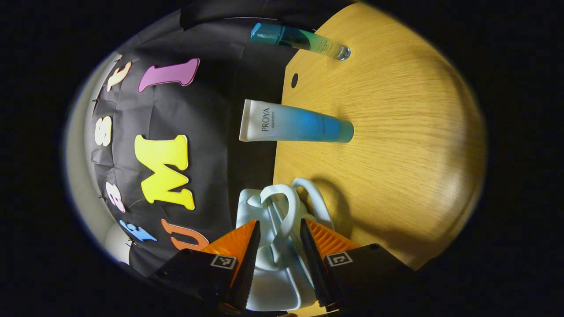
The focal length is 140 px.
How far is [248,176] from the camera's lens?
1.631ft

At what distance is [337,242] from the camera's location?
0.278ft

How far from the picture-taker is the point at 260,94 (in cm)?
44.1

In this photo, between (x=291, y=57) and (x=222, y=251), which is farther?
(x=291, y=57)

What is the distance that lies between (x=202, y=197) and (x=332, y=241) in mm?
535

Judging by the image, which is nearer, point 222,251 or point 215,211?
point 222,251

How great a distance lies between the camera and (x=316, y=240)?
9.2 cm

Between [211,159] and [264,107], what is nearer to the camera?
[264,107]

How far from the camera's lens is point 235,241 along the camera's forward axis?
9.1 centimetres

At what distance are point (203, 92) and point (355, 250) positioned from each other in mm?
577

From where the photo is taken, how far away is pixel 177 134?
40.5 centimetres

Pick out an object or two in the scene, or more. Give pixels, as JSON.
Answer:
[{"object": "small pale-blue suitcase", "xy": [249, 207]}, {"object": "wooden table", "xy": [396, 132]}, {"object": "white-to-blue tube", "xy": [295, 126]}, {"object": "blue-green bottle", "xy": [299, 40]}]

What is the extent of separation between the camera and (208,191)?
476 millimetres

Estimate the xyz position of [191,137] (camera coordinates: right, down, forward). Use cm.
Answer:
(-32.4, -9.4, 42.0)

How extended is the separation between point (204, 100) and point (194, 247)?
33.09 inches

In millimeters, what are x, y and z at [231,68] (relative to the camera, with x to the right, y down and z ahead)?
(-187, -390, 388)

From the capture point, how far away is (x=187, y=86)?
368mm
